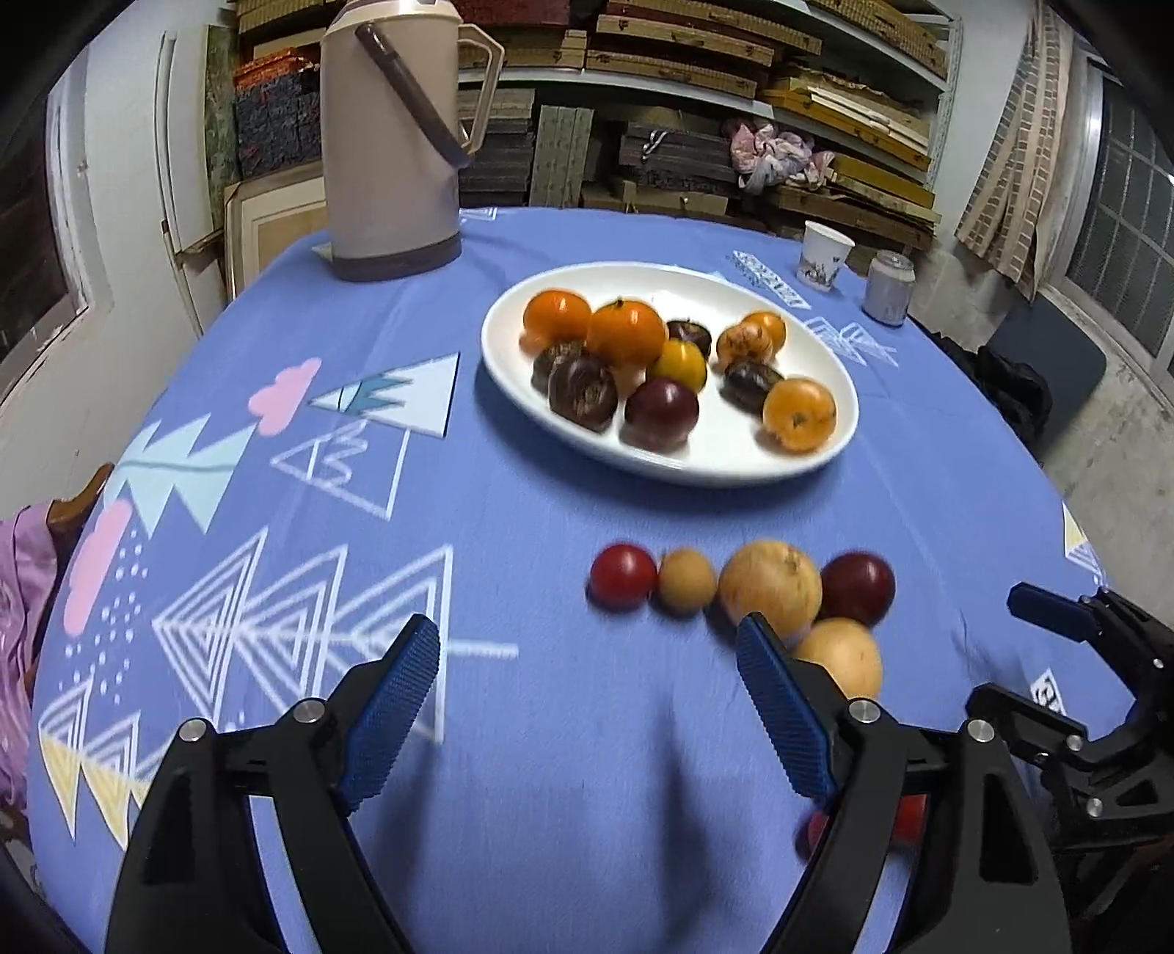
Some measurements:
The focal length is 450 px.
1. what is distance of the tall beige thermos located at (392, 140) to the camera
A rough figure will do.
It's roughly 30 cm from the lens.
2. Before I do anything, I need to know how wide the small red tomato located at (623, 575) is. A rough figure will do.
Close to 3 cm.
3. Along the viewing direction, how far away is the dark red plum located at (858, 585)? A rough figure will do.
I'd say 17 cm.
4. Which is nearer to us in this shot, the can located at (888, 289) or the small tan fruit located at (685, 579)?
the small tan fruit
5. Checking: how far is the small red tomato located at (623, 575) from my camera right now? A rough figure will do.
18 cm or so.
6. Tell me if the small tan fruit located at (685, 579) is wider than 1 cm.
Yes.
